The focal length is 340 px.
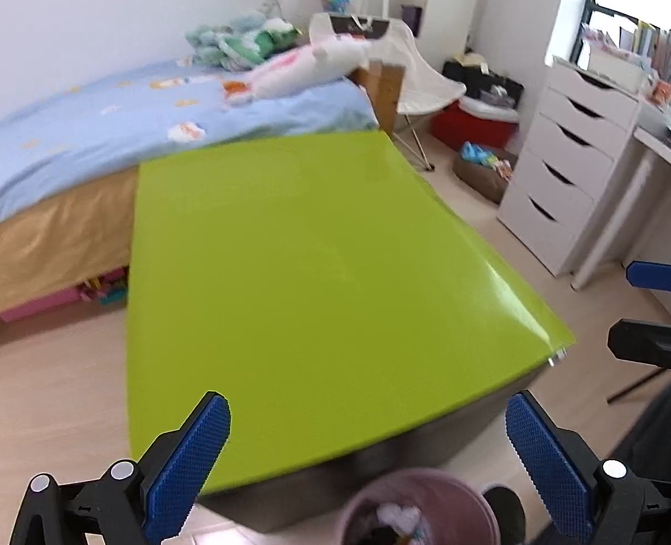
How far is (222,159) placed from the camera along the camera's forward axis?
563 millimetres

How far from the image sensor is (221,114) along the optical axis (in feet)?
2.116

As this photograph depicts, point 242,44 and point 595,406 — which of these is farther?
point 242,44

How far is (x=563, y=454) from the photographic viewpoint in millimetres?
63

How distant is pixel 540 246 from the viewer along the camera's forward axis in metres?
1.065

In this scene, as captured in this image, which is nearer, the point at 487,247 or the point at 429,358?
the point at 429,358

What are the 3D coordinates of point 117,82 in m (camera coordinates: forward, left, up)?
(1.123, 0.978, 0.855)

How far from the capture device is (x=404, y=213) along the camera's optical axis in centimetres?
47.8

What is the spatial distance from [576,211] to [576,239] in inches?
3.64

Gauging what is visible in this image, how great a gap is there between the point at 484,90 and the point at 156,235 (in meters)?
1.705

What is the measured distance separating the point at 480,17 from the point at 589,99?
1.312 meters

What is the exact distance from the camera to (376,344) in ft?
1.006

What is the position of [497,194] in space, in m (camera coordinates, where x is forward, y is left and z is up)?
(1.291, -0.665, 0.338)

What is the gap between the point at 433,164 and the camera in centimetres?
149.9

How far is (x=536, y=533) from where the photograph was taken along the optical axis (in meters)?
0.439

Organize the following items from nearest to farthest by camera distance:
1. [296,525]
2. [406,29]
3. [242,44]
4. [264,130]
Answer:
1. [296,525]
2. [264,130]
3. [242,44]
4. [406,29]

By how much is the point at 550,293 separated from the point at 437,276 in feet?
2.660

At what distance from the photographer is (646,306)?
3.156ft

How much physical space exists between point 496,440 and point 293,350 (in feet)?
1.826

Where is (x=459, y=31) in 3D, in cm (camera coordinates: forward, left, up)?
(149.8, -64.7, 138.7)

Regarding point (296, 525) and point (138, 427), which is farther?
point (296, 525)

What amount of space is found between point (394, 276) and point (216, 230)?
23.1cm

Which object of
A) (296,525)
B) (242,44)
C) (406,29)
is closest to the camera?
(296,525)
